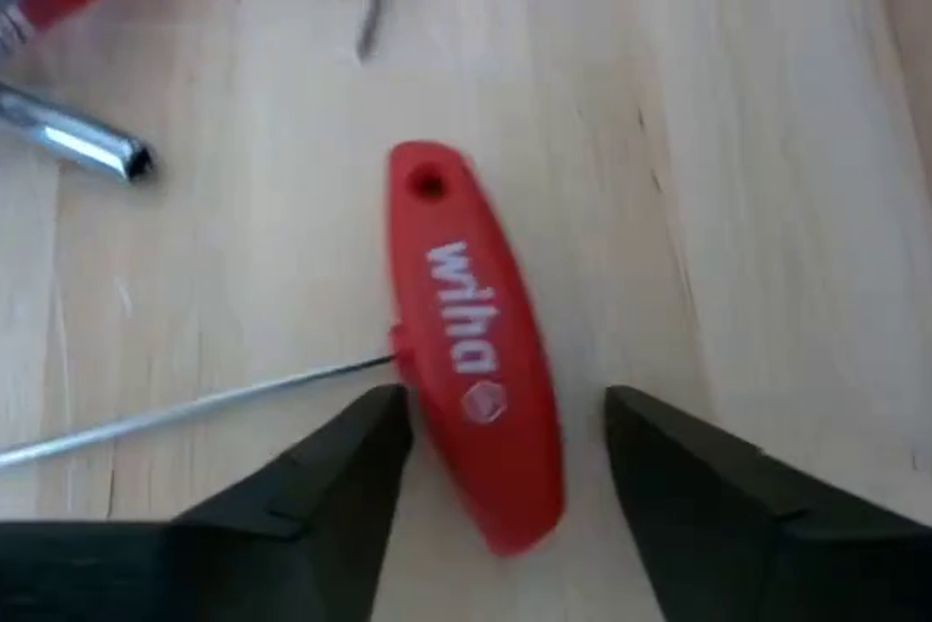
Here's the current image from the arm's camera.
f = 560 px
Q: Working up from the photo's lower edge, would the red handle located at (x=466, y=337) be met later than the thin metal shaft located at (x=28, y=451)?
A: yes
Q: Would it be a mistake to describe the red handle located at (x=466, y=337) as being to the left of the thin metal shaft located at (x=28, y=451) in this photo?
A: yes
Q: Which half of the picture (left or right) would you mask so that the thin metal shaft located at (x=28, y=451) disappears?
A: left
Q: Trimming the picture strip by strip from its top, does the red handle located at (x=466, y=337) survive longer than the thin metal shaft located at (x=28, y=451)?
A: no
